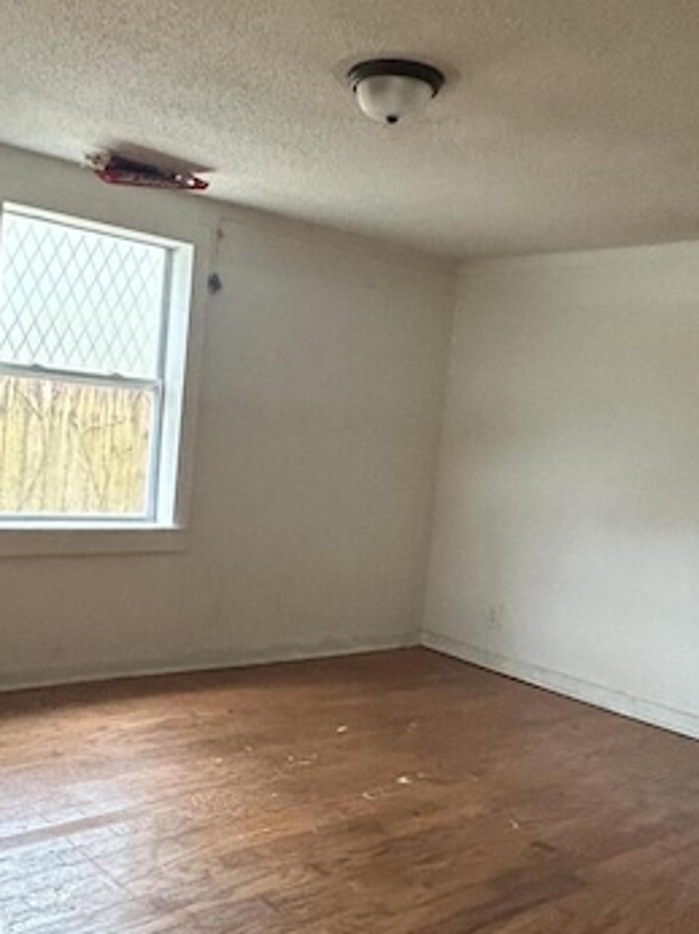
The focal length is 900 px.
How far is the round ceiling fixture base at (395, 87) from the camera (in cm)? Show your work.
Endpoints: (346, 80), (445, 80)
Actual size ≈ 28.4 cm
Size in pixels = 445 − 346 = 99 px
Depth = focal length × actual size ÷ size in pixels = 900 × 28.4 ÷ 99 = 258.2 cm
